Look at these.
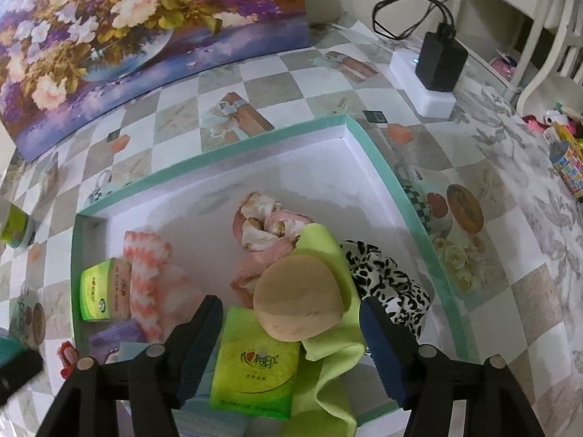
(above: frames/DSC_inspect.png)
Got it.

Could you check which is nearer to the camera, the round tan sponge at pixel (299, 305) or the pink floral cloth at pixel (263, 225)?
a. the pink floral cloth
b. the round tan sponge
b
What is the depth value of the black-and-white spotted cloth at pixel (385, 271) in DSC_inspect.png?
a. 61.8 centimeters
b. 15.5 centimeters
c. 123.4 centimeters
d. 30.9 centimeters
b
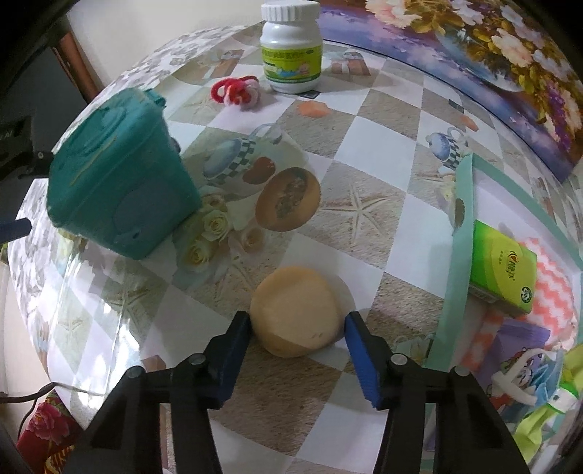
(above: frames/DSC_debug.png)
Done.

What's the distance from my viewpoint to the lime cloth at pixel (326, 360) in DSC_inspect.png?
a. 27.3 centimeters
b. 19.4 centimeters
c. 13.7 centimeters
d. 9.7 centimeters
c
